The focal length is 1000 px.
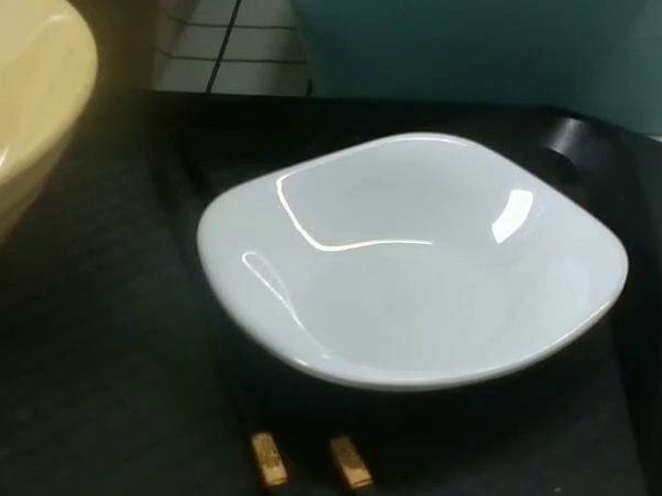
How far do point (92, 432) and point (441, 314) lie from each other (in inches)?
4.81

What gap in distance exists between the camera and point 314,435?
0.31 m

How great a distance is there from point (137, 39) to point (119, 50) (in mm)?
11

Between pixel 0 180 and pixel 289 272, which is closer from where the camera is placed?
pixel 0 180

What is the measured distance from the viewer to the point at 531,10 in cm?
41.7

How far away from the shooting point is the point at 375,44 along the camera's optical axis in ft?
1.47

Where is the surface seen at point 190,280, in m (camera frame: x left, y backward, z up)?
(0.052, -0.376, -0.012)

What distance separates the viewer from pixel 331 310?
0.35 meters

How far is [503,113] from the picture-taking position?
1.484 ft

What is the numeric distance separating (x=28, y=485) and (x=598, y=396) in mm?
180

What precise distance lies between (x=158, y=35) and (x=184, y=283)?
142 mm

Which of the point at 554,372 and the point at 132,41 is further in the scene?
the point at 132,41

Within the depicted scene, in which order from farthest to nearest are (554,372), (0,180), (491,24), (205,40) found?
(205,40) > (491,24) > (554,372) > (0,180)

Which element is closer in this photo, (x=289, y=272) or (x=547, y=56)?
(x=289, y=272)

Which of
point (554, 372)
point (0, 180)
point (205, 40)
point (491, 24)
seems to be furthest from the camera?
point (205, 40)

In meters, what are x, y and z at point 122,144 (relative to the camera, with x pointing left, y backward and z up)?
(0.093, -0.456, 0.046)

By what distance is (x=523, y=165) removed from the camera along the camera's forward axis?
1.437ft

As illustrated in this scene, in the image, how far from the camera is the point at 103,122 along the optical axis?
466 millimetres

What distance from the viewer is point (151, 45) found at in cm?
46.5

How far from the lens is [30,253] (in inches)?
15.31

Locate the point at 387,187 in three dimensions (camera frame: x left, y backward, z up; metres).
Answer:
(-0.021, -0.381, 0.023)

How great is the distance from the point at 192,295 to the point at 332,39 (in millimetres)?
147

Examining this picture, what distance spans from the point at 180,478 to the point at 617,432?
13.6 centimetres
